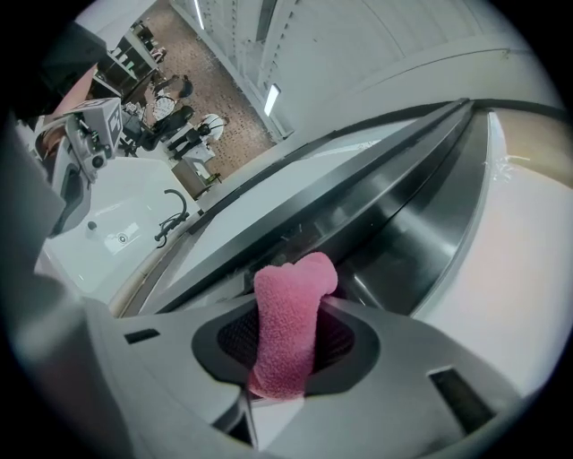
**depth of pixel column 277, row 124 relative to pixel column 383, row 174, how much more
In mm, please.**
Around 2440 mm

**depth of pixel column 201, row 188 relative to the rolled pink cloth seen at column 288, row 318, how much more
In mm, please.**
Around 1260 mm

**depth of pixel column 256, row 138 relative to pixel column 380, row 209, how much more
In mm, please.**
Around 2673 mm

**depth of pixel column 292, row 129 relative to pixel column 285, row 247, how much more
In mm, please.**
Around 2375 mm

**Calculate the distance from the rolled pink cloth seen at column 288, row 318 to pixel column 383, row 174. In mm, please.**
Around 165 mm

